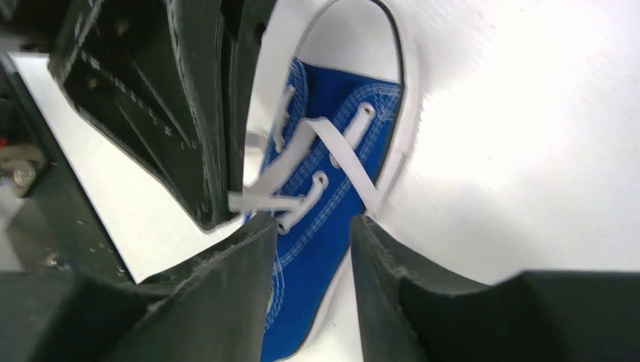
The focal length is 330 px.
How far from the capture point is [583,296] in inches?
1.30

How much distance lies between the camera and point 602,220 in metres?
0.177

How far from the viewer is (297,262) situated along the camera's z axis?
19.4cm

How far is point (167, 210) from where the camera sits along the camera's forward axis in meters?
0.297

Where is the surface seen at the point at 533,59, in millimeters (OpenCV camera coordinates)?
(127, -70, 188)

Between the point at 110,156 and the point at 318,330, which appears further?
the point at 110,156

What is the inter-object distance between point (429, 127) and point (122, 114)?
0.171m

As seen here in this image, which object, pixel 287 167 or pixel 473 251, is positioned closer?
pixel 287 167

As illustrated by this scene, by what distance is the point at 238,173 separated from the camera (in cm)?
13.6

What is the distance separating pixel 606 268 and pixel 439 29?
0.554 ft

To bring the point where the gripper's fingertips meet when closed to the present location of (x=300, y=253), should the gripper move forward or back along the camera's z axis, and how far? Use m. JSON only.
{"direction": "forward", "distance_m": 0.042}

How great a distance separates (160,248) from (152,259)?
1.5 cm

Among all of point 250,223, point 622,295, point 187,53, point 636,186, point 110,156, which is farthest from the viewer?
point 110,156

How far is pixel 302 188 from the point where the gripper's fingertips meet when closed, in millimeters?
37

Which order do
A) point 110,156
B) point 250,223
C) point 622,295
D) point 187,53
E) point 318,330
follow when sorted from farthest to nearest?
point 110,156
point 318,330
point 250,223
point 187,53
point 622,295

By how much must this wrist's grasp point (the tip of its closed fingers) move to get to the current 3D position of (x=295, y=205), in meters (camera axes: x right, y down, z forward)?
(-0.009, -0.004, 0.028)

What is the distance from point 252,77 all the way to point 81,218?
0.316 metres

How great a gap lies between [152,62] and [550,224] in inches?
8.56

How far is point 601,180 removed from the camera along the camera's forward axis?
177 mm

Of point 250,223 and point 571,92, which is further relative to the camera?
point 571,92

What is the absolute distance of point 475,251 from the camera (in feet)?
0.659

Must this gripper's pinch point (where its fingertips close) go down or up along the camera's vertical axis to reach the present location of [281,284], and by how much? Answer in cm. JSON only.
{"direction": "down", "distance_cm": 4.5}

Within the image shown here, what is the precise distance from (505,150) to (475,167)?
0.76 inches

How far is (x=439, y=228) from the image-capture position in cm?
20.9

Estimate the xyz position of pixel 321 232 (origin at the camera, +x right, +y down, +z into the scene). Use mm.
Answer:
(2, 31, 193)

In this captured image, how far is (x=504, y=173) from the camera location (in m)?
0.195

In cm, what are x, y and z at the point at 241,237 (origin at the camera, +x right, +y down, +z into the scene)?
(-2.6, 2.0, 11.1)
